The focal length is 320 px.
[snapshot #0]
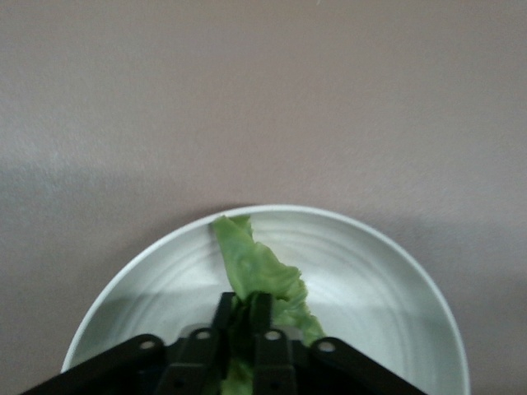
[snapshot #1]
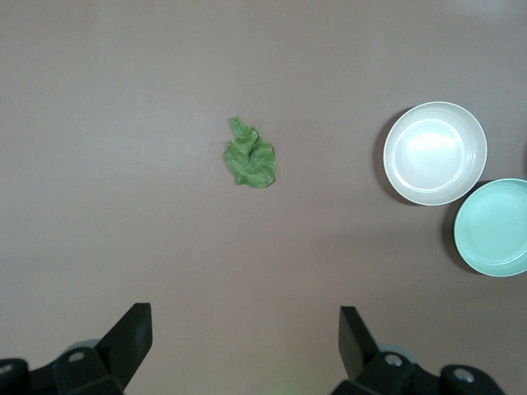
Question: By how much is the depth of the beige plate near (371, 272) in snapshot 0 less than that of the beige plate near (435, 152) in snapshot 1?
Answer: 455 millimetres

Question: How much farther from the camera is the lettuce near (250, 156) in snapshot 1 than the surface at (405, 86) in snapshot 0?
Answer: 442 millimetres

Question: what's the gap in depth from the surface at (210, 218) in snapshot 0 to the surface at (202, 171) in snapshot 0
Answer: roughly 26 millimetres

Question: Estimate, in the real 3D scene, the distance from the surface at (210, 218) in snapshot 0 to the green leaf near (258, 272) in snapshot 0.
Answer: roughly 34 millimetres

